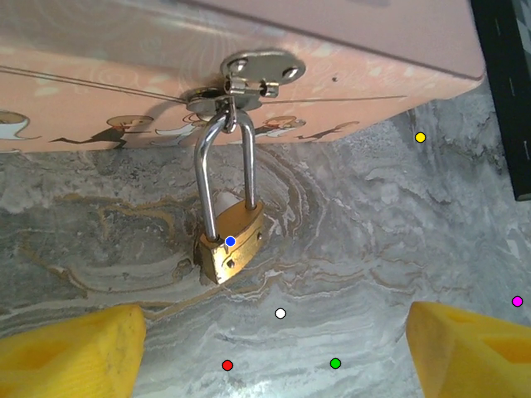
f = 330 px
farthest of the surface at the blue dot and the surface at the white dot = surface at the white dot
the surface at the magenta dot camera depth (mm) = 343
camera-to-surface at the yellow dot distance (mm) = 276
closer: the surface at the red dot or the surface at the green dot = surface at the red dot
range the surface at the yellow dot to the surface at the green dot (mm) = 197
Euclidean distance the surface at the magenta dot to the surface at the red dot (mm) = 351
